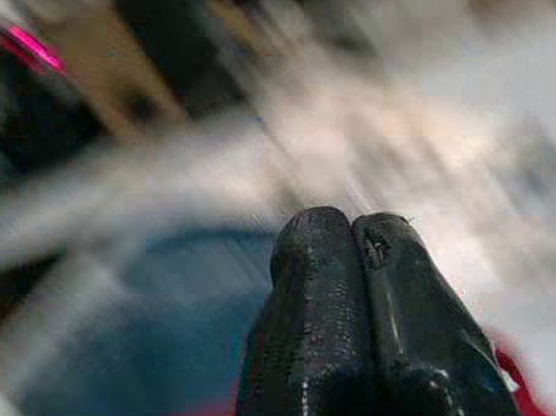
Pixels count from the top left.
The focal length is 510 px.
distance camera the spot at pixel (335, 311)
About 64 millimetres.
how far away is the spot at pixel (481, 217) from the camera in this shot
About 382 millimetres.
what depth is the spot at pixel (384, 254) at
About 75 millimetres.
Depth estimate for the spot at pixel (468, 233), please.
About 374 millimetres.
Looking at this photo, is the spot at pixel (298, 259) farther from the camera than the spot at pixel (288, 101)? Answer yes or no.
No.
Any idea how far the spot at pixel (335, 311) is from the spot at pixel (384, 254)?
About 15 millimetres.
